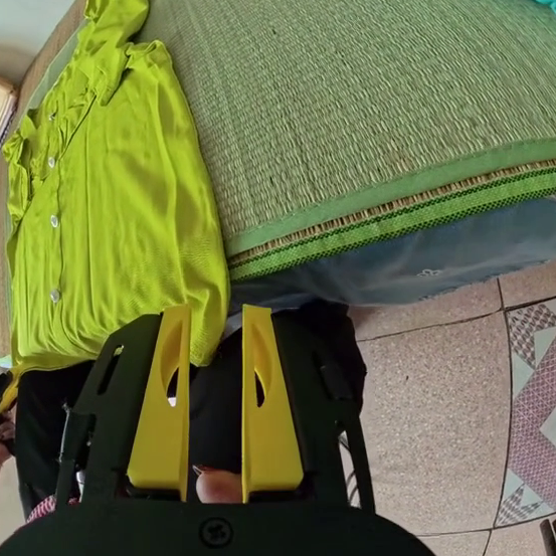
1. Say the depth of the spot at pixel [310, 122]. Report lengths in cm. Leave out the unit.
18.7
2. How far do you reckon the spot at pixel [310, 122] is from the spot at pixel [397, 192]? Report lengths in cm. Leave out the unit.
7.9
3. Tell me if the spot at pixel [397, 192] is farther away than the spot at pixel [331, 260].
no
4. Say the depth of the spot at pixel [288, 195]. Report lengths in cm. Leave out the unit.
18.8
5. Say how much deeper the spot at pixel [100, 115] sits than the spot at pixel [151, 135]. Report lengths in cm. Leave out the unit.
6.2
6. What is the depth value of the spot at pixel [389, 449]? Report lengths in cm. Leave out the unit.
64.5
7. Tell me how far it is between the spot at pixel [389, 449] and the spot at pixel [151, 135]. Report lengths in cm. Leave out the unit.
84.0
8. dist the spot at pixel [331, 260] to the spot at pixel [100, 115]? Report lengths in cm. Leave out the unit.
39.1
